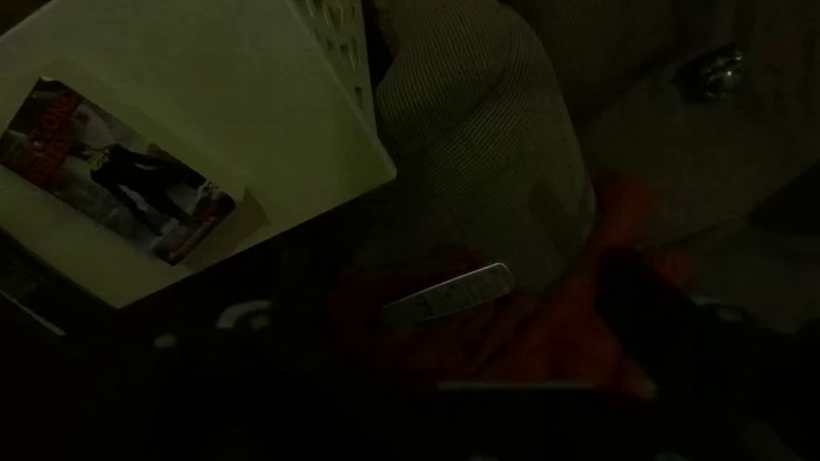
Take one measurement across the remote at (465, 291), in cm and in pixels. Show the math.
True size ≈ 16.4 cm
Edges: (382, 321), (512, 275)
Size in the image = √((512 - 382)² + (321 - 275)²) = 138 px
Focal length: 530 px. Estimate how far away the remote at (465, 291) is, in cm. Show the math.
Depth = focal length · true size / size in the image = 530 · 16.4 / 138 = 63.0 cm
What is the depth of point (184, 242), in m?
0.48
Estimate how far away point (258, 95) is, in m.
0.43
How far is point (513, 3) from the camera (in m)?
0.74
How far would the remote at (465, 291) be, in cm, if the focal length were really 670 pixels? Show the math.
Depth = focal length · true size / size in the image = 670 · 16.4 / 138 = 79.6 cm
